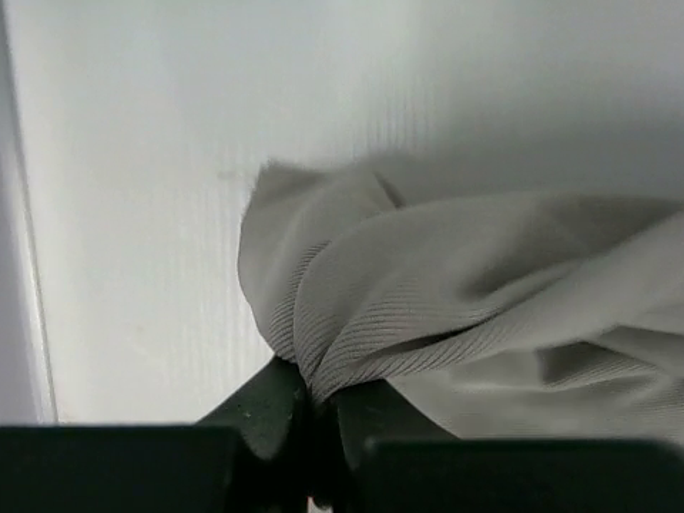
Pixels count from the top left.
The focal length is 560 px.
> Need the farther of the point at (633, 184) and the point at (141, 299) from the camera.
point at (141, 299)
> the depth at the point at (287, 150) in centimetres? Digits only.
23.8
> Compared with the point at (144, 114), is the point at (469, 395) farther from the camera? Write 1 for yes and 0 for no.
0
> The point at (64, 52): more than 40 cm from the lens or not? Write 1 for yes and 0 for no.
0
> Would you say the point at (121, 77) lies more than 60 cm from where the camera is? Write 1 for yes and 0 for no.
0
